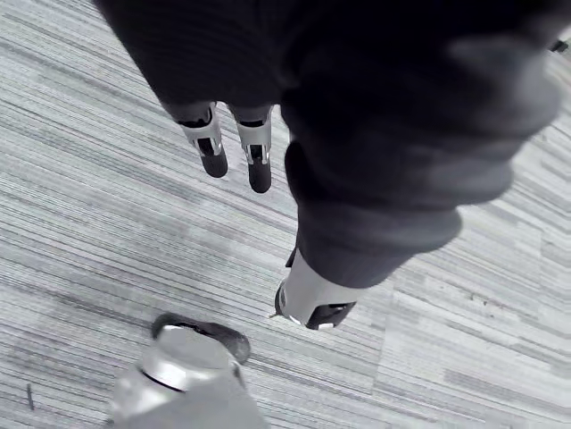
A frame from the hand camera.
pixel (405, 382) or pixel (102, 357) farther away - Pixel (405, 382)
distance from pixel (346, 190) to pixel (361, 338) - 64.4 cm
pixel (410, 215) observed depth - 6.8 cm
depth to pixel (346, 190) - 6.8 cm
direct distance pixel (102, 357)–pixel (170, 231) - 24.8 cm
